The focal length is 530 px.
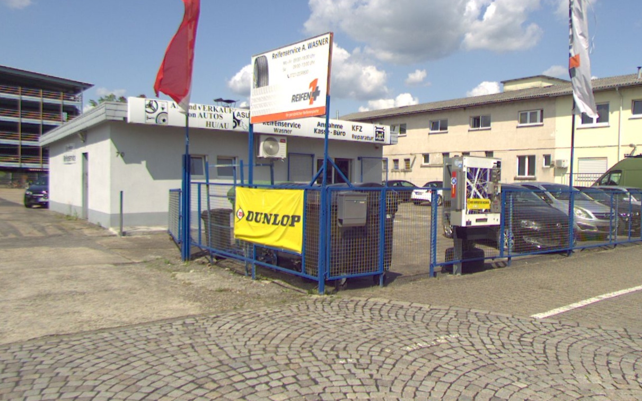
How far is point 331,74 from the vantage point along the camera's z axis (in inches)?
259

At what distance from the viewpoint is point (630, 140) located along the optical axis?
29.6m

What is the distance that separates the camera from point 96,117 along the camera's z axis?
14075mm

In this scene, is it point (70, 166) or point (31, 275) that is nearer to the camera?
point (31, 275)

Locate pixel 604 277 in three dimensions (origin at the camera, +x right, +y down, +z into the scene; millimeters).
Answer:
(4387, 1142, 7862)

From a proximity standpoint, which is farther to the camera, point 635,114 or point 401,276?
point 635,114

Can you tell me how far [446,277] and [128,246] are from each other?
719 centimetres

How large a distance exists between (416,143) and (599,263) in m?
35.4

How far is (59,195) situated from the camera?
19.1m

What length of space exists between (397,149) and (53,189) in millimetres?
30870

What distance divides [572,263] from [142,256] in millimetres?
7954

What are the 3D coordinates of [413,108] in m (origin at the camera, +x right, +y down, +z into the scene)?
(7.94, -7.53, 44.29)

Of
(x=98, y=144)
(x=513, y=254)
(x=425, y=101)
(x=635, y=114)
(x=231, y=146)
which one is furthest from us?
(x=425, y=101)

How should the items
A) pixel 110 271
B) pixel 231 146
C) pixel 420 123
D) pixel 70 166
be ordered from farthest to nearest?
pixel 420 123 > pixel 70 166 > pixel 231 146 > pixel 110 271

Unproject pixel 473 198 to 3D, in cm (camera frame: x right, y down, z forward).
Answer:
(229, -3, 773)

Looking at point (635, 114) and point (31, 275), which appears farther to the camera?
point (635, 114)

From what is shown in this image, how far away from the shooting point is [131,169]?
47.2 ft

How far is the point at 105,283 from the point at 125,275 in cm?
81

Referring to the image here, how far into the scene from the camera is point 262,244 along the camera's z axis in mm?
7742

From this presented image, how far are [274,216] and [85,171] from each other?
11054 millimetres

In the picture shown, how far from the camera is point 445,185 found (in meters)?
7.88

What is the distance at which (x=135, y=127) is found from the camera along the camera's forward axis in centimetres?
1440

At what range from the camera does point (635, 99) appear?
29429mm
